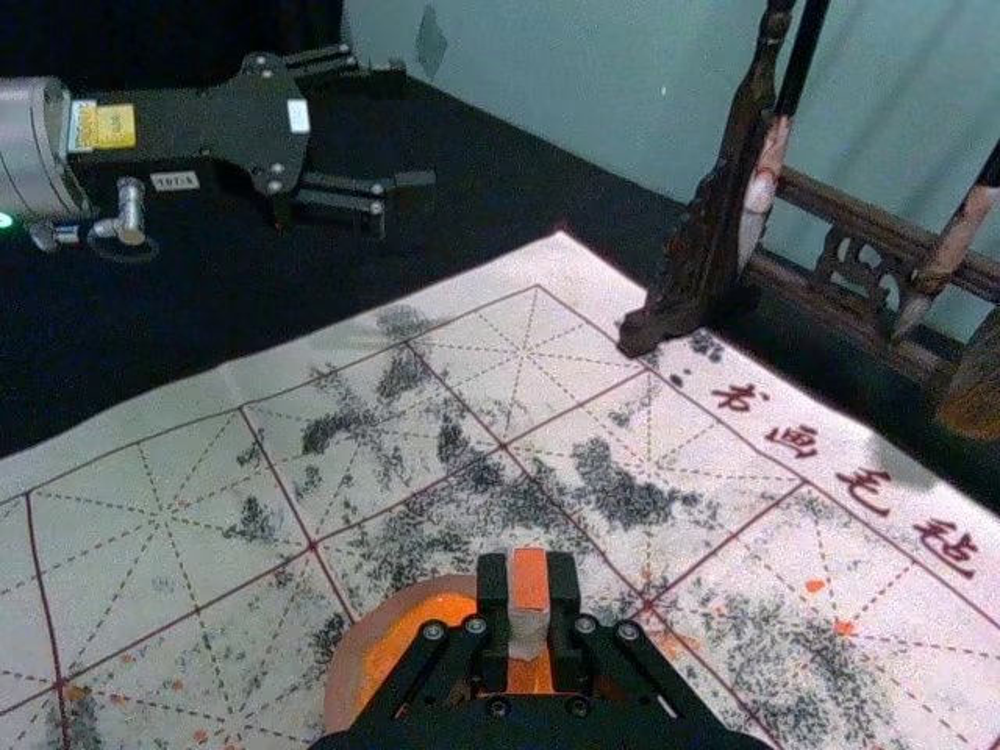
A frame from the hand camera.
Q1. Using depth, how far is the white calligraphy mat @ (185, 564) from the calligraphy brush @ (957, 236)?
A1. Roughly 321 mm

